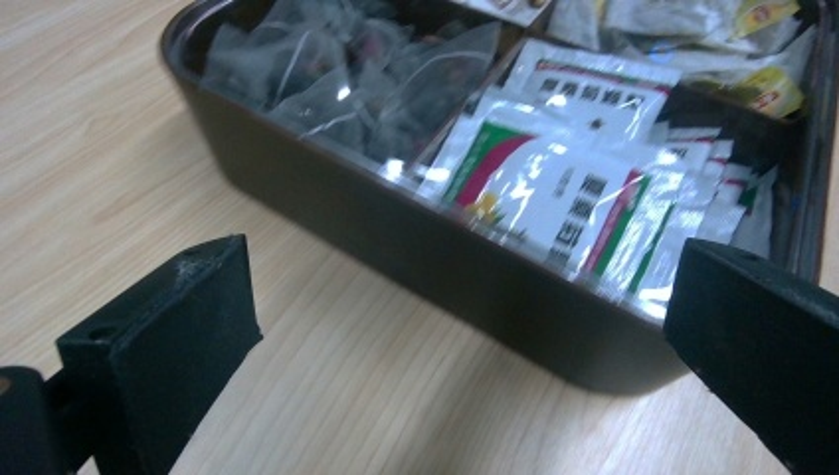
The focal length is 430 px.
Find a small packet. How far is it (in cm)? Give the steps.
Position in the image: (606, 92)
Endpoints: (512, 75), (661, 108)
Apparent span = sqrt((661 - 512)^2 + (108 - 75)^2) = 153 px
Physical span: about 6.6 cm
Distance from the camera = focal length * physical span / apparent span = 430 * 6.6 / 153 = 18.5 cm
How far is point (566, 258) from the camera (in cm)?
14.5
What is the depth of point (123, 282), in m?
0.183
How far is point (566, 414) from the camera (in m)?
0.160
